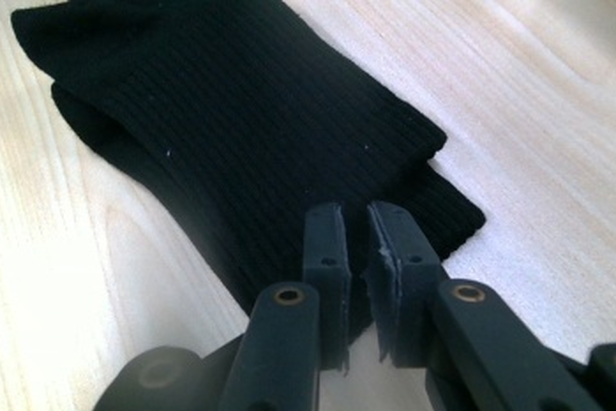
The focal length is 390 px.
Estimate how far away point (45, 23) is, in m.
0.165
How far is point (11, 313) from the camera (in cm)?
13.6
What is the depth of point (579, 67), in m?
0.128
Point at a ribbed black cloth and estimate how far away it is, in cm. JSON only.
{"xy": [207, 94], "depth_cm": 13.6}
